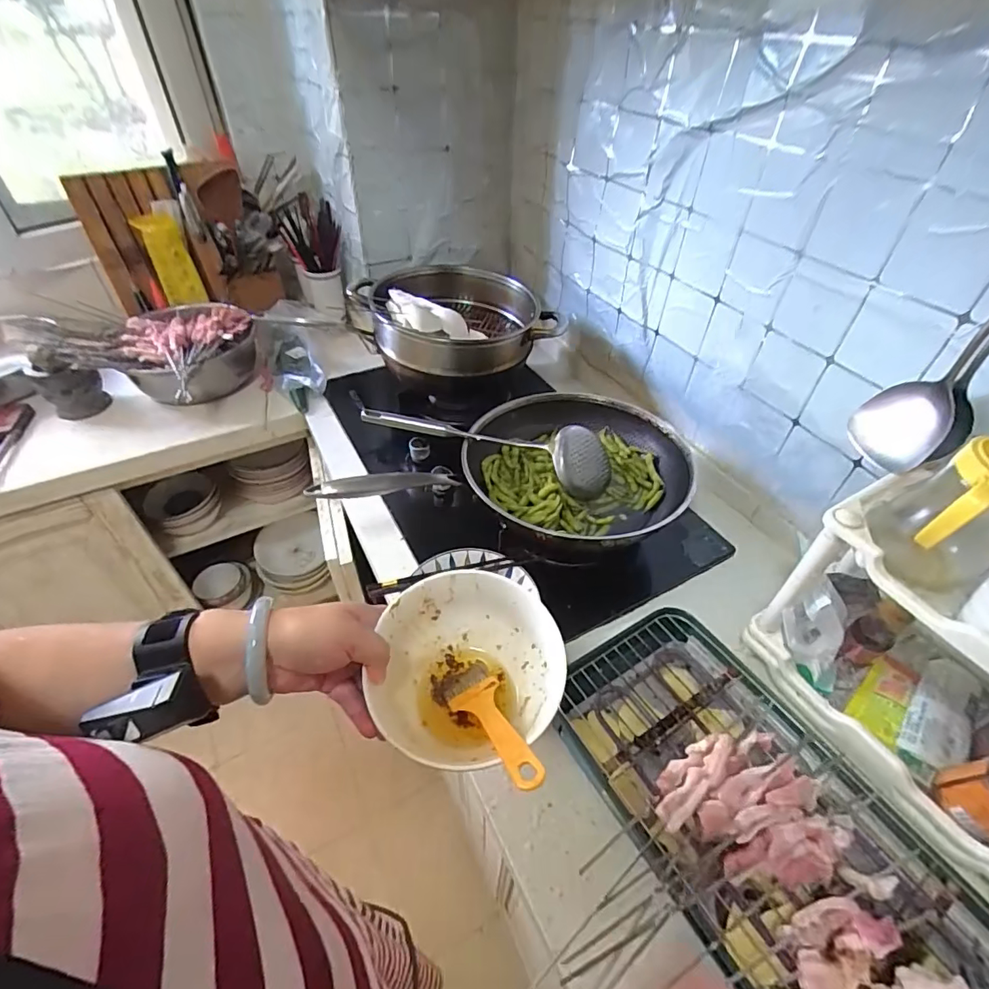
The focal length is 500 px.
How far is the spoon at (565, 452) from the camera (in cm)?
78.3
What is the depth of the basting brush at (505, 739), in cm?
37.9
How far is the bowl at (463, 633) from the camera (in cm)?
41.7
